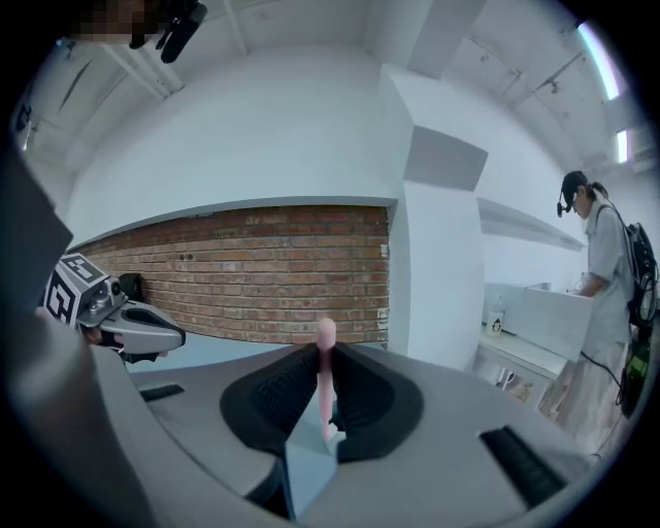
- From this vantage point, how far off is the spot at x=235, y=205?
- Close to 61.6 centimetres.
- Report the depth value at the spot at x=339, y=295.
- Close to 70.7 centimetres.
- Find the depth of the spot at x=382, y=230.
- Maybe 71.9 centimetres.
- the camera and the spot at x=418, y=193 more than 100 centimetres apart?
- No
